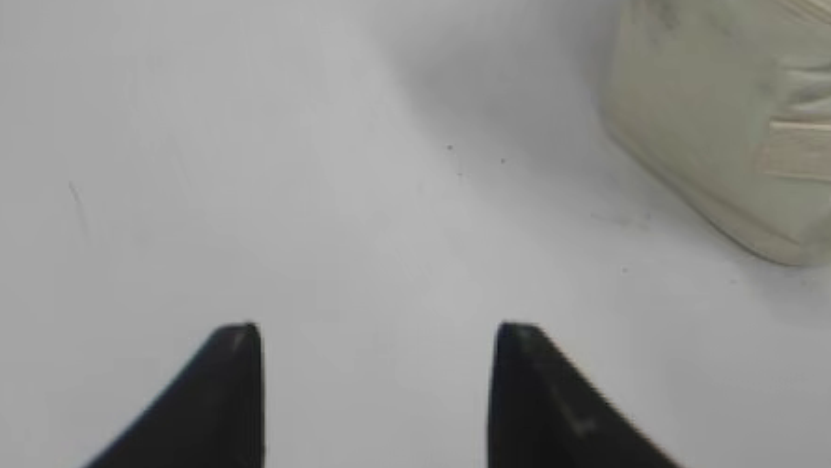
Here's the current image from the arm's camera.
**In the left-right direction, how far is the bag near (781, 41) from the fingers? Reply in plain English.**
Looks like 15.7 cm right.

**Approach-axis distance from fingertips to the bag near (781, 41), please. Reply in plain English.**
23.5 cm ahead.

